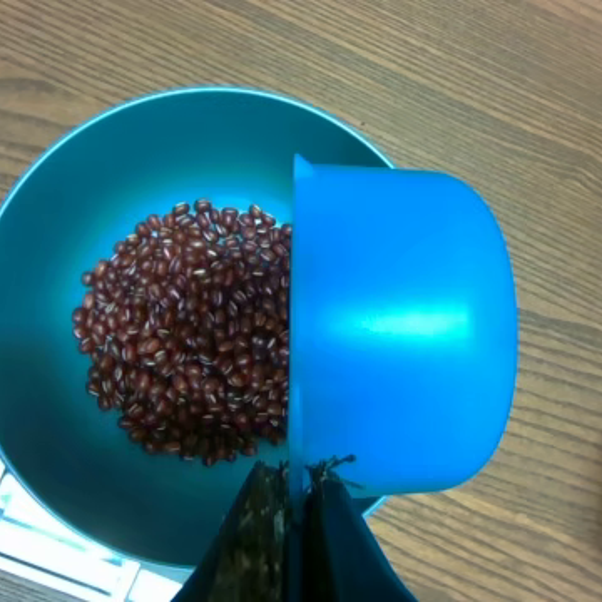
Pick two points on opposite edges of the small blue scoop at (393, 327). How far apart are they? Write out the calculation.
Physical size ~ 4.4 cm
Edge pixels: (292, 326), (517, 330)
Size in pixels = sqrt((517 - 292)**2 + (330 - 326)**2) = 225 px
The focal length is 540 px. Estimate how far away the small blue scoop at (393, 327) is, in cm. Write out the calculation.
Depth = focal length * physical size / size in pixels = 540 * 4.4 / 225 = 10.6 cm
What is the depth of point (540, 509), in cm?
30.7
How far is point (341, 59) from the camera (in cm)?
31.3
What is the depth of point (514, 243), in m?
0.321
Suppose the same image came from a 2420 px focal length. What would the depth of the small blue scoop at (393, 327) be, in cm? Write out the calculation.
Depth = focal length * physical size / size in pixels = 2420 * 4.4 / 225 = 47.3 cm
